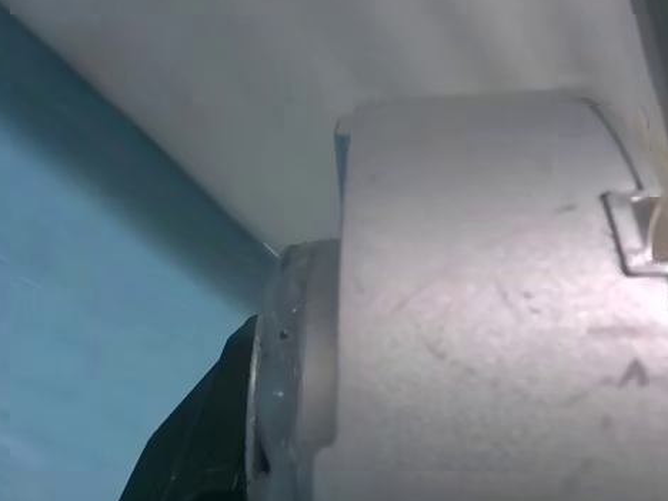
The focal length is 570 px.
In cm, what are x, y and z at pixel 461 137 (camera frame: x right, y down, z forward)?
(1.6, -1.4, 6.9)

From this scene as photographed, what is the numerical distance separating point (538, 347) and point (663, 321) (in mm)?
14

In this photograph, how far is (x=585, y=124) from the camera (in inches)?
2.69

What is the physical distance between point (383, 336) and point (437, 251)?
1.1 cm

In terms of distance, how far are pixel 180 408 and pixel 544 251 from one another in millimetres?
49

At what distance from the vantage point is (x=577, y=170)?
65mm

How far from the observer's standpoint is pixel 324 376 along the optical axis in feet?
0.204

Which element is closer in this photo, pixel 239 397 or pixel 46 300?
pixel 239 397

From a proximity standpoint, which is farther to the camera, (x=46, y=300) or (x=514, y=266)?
(x=46, y=300)

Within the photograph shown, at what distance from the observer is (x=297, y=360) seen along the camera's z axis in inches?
2.58

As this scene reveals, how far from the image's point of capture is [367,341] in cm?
6.0

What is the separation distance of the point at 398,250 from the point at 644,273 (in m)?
0.027

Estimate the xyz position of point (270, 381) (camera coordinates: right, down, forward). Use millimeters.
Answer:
(-7, 16, 68)

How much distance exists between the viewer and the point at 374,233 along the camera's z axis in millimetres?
64

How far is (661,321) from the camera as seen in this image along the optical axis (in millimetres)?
58

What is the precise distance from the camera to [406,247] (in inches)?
2.50

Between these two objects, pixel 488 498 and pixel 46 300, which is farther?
pixel 46 300

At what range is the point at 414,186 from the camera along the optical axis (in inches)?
2.62

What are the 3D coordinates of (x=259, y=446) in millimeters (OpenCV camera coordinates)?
(-9, 23, 66)

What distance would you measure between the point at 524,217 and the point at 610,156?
0.045 ft
